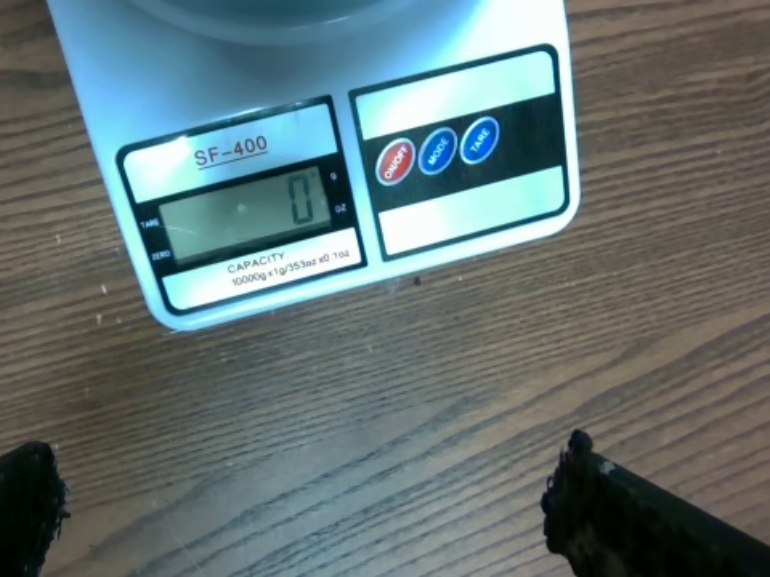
| sideways and up-down TCP shift to the scale near (334, 135) | 6 mm right, then 44 mm up |
| measured depth of the scale near (334, 135) | 162 mm |
